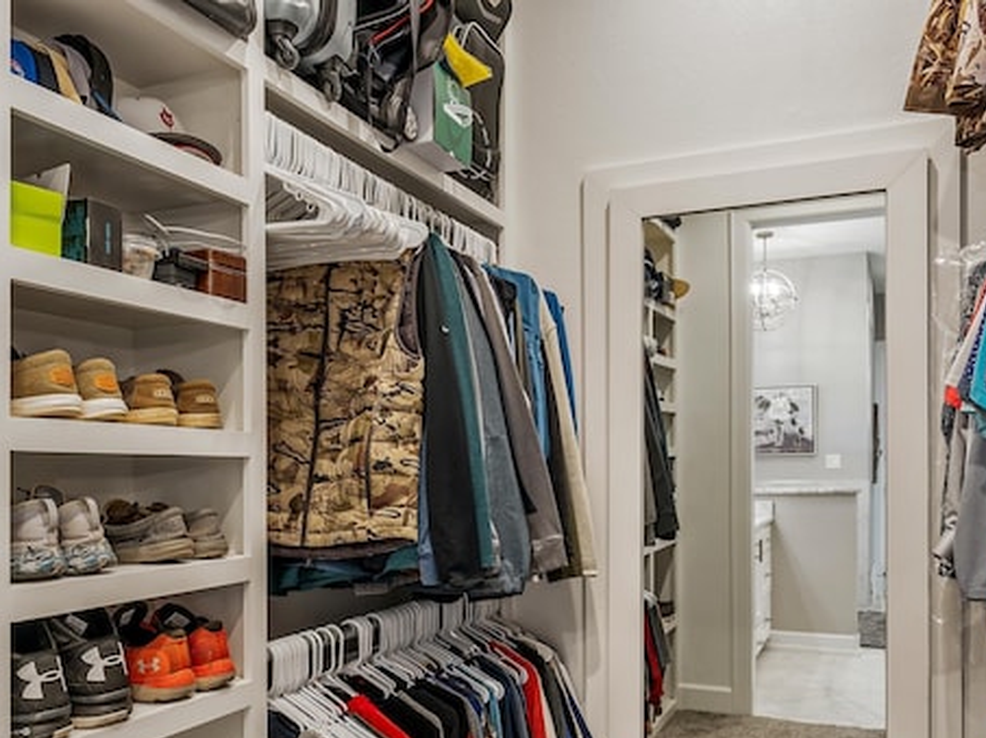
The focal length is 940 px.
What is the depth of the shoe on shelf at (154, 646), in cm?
156.3
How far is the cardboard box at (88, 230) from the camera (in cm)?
143.8
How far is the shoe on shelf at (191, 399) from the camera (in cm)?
165.9
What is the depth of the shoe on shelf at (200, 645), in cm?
164.6
